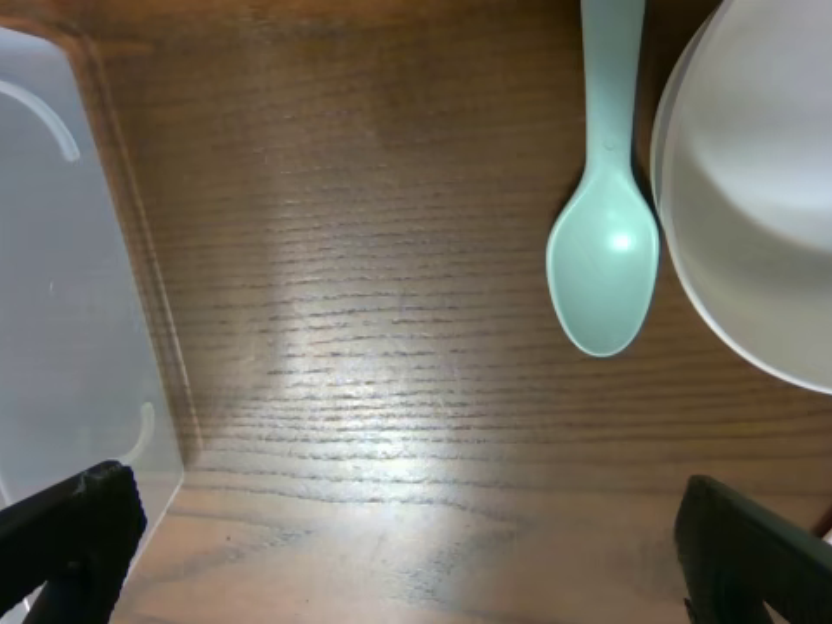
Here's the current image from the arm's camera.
**Question:** Which direction, right or left, would you tug the mint-green spoon located at (605, 262) to get it nearer the middle of the image?
**Answer:** left

**Question:** Would you be wrong to say the mint-green spoon located at (605, 262) is in neither the centre nor the right of the picture?
**Answer:** yes

